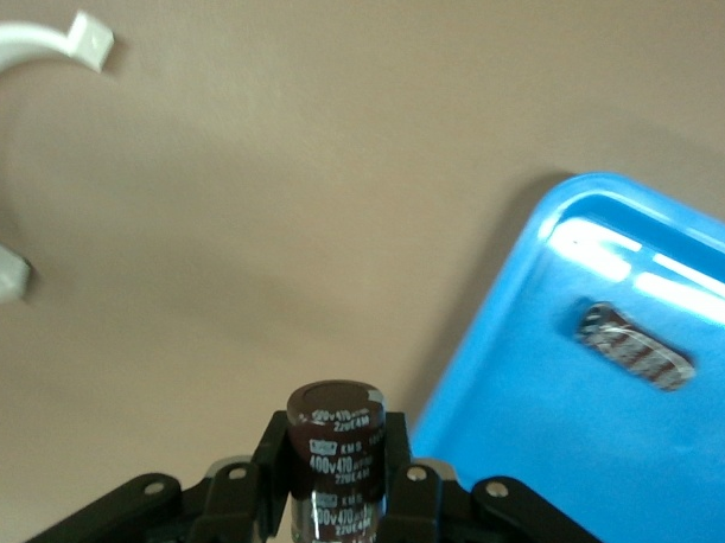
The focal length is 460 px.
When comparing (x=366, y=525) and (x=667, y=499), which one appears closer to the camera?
(x=366, y=525)

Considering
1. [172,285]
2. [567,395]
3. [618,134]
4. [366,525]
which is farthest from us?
[172,285]

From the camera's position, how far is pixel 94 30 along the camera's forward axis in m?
0.291

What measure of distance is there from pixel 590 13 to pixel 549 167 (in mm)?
92

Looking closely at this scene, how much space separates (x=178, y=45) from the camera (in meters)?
0.304

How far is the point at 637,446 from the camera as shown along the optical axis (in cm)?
30.0

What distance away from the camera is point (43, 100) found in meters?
0.318

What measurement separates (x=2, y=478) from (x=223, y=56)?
1.201 feet

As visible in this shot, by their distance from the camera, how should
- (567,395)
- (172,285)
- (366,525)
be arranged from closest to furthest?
(366,525)
(567,395)
(172,285)

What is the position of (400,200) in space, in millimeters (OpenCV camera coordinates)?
(25, -46, 301)

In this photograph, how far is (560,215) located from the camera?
0.261m

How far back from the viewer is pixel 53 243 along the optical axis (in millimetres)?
331

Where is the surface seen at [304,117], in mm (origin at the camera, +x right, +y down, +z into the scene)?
(-38, -100, 301)

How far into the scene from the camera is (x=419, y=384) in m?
0.315

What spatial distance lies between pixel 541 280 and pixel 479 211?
6.0 centimetres

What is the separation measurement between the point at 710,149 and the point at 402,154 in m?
0.186

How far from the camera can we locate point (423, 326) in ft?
1.015

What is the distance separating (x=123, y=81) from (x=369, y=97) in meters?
0.167

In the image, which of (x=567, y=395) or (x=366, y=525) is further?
(x=567, y=395)

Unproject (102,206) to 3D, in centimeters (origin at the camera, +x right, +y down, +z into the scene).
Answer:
(-18.3, -4.5, 32.3)

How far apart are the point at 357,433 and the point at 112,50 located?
0.312m

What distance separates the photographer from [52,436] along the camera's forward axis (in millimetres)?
352

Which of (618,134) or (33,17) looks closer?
(618,134)
